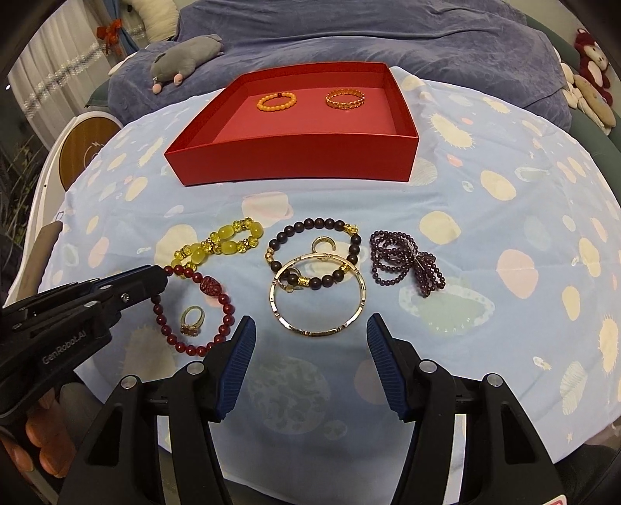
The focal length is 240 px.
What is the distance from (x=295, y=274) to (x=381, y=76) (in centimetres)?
34.2

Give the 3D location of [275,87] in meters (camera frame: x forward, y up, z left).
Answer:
(0.323, 0.291, 0.060)

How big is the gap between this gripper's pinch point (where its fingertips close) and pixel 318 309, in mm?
26

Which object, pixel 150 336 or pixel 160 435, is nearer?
pixel 160 435

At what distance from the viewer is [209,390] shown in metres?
0.07

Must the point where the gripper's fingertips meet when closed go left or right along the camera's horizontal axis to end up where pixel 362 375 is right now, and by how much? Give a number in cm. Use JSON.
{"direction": "right", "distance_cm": 2.9}

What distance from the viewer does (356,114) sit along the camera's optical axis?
0.866 feet

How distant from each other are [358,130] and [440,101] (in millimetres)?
181

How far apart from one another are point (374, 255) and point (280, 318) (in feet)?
0.25

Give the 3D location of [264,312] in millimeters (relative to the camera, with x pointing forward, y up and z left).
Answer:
(157, -34, 31)

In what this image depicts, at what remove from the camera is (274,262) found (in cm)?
16.6

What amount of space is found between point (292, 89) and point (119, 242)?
34.4cm

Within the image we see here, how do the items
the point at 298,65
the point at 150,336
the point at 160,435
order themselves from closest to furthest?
the point at 160,435, the point at 150,336, the point at 298,65

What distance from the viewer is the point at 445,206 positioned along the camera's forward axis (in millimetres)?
179

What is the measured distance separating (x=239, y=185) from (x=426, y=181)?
0.18 meters

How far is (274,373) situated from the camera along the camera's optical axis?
137 millimetres

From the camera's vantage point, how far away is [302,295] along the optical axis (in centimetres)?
16.0

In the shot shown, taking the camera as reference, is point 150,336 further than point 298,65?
No

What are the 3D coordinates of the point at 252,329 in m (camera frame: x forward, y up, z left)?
(0.113, -0.033, 0.029)

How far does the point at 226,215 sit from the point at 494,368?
243 millimetres

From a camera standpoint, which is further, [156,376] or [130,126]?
[130,126]

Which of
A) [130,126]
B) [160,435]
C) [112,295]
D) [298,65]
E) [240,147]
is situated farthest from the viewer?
[130,126]

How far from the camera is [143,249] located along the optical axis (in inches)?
7.94

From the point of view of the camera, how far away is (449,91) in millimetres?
302

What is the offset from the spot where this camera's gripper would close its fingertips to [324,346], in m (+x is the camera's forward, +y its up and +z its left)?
(0.012, -0.016, -0.007)

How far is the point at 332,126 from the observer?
0.832 ft

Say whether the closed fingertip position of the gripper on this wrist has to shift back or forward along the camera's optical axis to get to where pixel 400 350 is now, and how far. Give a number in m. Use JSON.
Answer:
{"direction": "back", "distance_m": 0.043}
